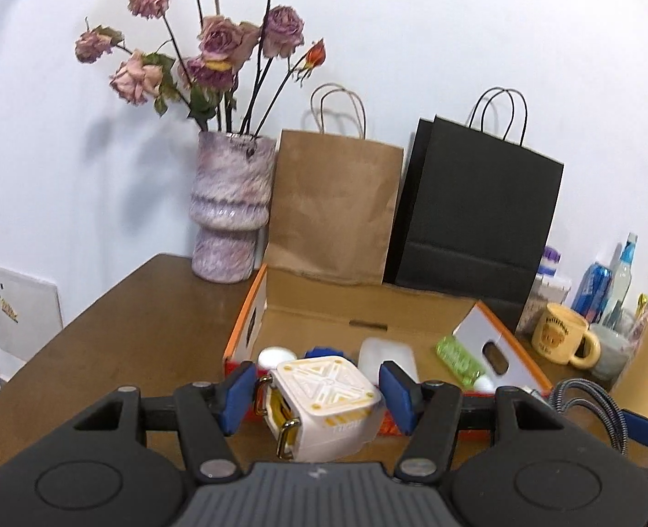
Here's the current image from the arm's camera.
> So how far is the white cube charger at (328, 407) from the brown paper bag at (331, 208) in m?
0.453
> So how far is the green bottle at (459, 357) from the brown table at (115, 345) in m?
0.425
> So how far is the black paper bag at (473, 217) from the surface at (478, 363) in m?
0.229
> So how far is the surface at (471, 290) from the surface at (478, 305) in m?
0.058
